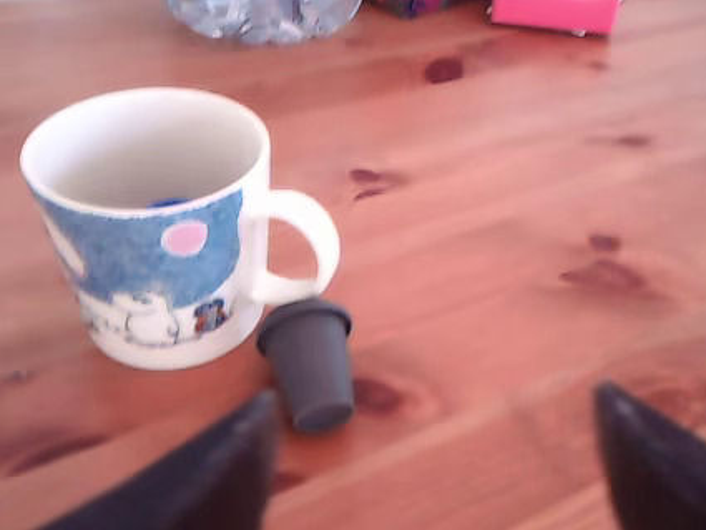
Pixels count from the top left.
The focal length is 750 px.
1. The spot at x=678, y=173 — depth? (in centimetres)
The depth is 40.8 cm.
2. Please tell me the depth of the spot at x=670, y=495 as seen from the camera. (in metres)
The camera is 0.094 m from the spot at x=670, y=495.
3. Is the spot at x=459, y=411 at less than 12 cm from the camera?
no
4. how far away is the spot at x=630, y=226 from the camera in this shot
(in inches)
14.6 in.
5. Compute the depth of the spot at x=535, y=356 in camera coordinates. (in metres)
That's 0.302 m.
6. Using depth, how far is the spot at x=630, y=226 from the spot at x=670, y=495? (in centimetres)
About 29.9 cm apart.
